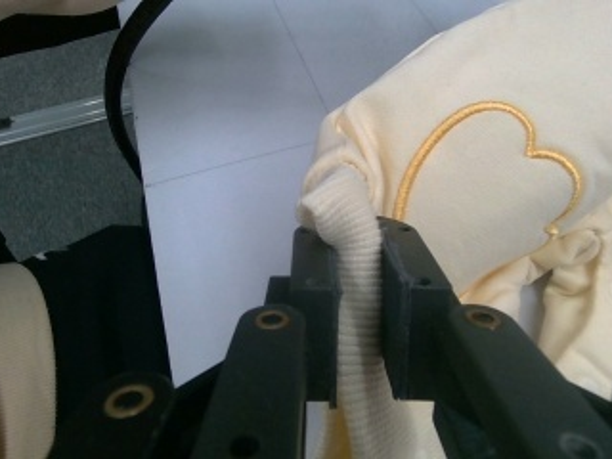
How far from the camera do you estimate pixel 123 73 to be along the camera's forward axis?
10.08 inches

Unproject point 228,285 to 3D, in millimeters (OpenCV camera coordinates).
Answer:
(-35, 26, 190)

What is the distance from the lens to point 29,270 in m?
0.286

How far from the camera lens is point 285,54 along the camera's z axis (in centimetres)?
26.6

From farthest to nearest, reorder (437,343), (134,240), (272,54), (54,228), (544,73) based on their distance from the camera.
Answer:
(54,228)
(134,240)
(272,54)
(544,73)
(437,343)

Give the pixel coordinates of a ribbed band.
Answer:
[352, 287]

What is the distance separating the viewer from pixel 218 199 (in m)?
0.213

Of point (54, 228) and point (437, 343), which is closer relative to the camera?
point (437, 343)

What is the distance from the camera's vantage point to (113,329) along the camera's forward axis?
0.818 feet

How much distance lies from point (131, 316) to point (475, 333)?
0.768ft

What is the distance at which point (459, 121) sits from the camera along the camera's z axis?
0.548ft

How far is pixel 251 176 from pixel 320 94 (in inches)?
2.79

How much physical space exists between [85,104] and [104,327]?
3.606ft

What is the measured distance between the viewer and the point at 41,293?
10.39 inches

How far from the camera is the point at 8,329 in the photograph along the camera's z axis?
0.244 metres

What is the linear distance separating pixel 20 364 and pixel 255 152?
0.177 metres

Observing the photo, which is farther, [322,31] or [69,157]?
[69,157]

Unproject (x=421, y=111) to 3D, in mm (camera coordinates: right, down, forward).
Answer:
(46, -47, 166)
